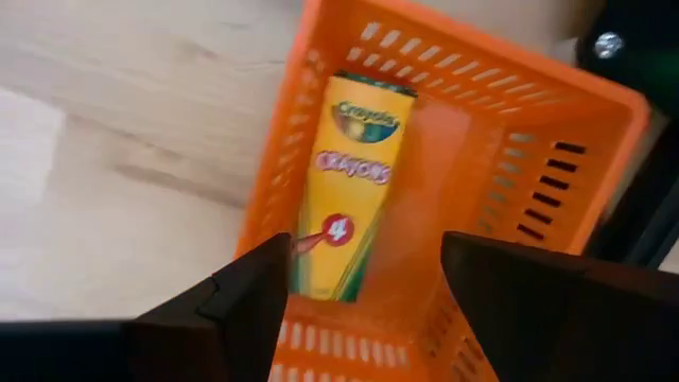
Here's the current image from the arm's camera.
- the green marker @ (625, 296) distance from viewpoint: Green marker not found.
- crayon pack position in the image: (350, 181)
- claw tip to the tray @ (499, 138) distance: 4 inches.
